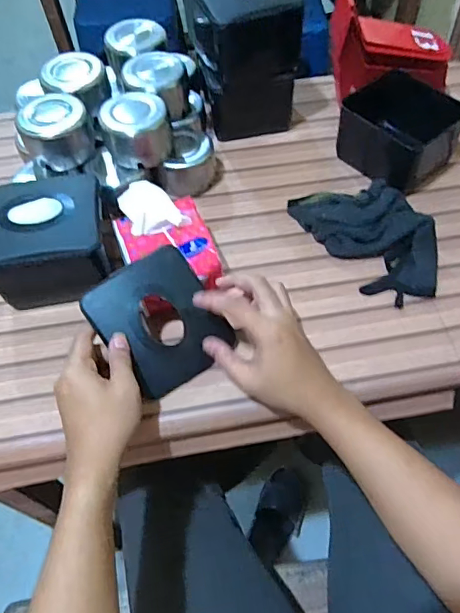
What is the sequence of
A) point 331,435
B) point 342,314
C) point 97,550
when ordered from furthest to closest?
point 342,314
point 331,435
point 97,550

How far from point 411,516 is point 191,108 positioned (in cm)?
57.5

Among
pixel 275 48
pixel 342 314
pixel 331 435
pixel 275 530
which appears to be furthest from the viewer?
pixel 275 530

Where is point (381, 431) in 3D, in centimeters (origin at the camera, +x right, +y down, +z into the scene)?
(13.6, 11.3, 41.2)

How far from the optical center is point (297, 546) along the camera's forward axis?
105.8 cm

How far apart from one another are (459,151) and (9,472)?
27.80 inches

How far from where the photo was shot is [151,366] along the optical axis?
50.2cm

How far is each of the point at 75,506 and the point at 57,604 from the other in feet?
0.233

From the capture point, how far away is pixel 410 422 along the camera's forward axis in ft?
3.840

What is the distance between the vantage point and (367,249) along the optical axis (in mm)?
576

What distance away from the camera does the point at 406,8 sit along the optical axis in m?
1.643

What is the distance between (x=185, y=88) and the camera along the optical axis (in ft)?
2.205

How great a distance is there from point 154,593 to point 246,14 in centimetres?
67.3

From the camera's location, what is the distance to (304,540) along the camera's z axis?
105.9cm

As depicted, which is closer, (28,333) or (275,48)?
(28,333)

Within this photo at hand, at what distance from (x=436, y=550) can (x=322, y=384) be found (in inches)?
6.54

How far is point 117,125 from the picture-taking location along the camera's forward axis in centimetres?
59.9

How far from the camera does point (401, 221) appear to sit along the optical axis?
576mm

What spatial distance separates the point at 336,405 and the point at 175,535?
273mm

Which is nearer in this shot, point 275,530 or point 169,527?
point 169,527

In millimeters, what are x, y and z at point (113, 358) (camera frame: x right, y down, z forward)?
(-110, 52, 465)

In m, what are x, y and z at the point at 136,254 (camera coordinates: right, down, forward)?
(-0.098, -0.053, 0.533)
